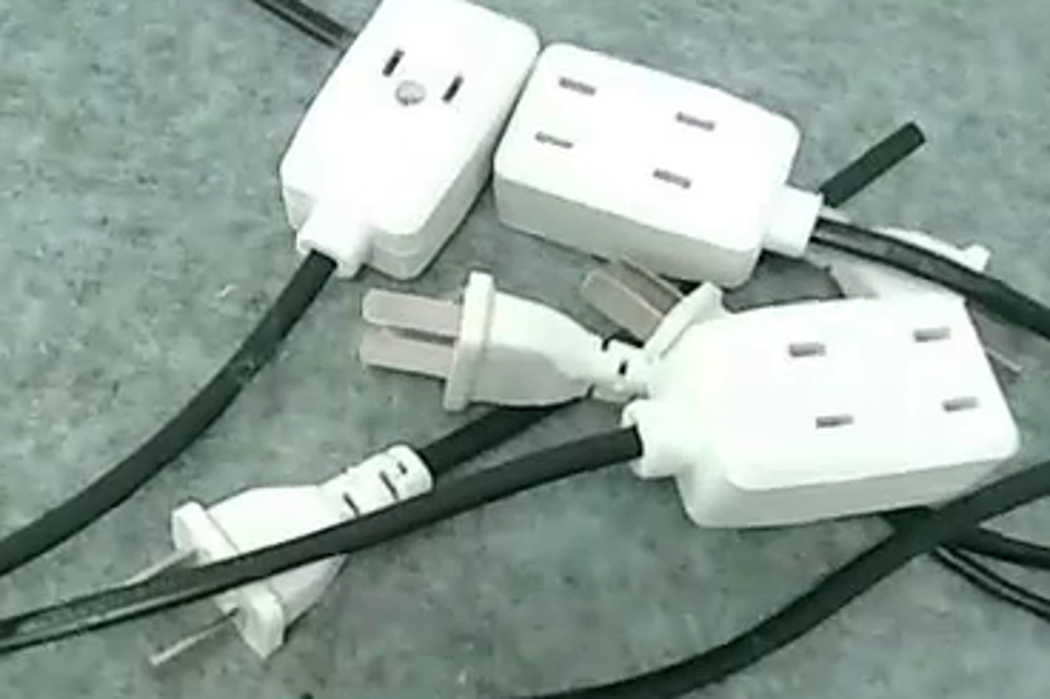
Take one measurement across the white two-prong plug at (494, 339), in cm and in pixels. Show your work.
Real span ≈ 3.8 cm
Edge pixels: (360, 346), (593, 334)
Apparent span = √((593 − 360)² + (346 − 334)²) = 233 px
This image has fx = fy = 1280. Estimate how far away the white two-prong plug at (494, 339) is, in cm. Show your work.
Distance from the camera = focal length × real span ÷ apparent span = 1280 × 3.8 ÷ 233 = 20.9 cm
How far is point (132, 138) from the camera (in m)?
0.243
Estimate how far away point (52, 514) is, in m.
0.191
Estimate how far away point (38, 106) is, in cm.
24.3
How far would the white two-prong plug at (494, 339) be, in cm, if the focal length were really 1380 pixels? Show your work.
Distance from the camera = focal length × real span ÷ apparent span = 1380 × 3.8 ÷ 233 = 22.5 cm
